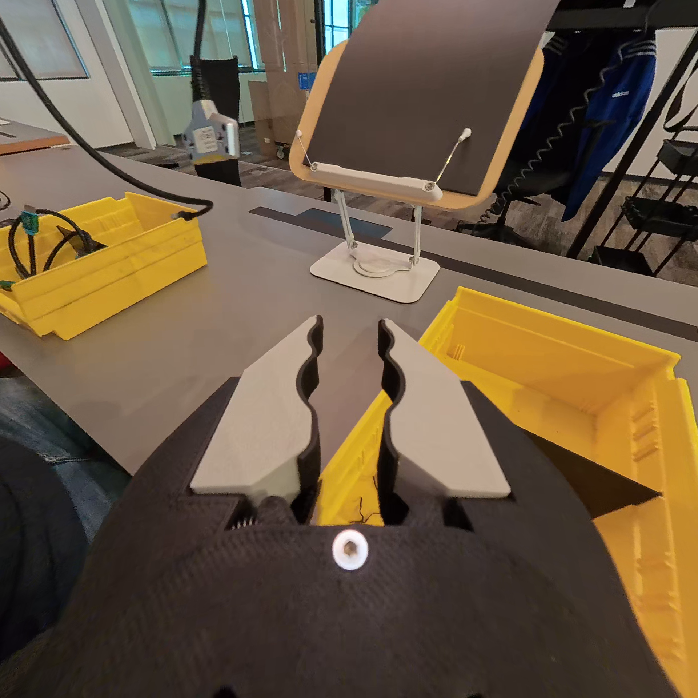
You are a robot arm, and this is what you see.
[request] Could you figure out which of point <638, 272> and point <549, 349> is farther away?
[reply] Point <638, 272>
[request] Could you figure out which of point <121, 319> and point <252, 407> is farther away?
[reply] Point <121, 319>
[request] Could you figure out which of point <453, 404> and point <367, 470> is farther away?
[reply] Point <367, 470>
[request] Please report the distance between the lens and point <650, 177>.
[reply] Roughly 324.1 centimetres
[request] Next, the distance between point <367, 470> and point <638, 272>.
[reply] Roughly 230.5 centimetres
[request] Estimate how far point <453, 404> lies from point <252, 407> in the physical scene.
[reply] Roughly 5.7 centimetres
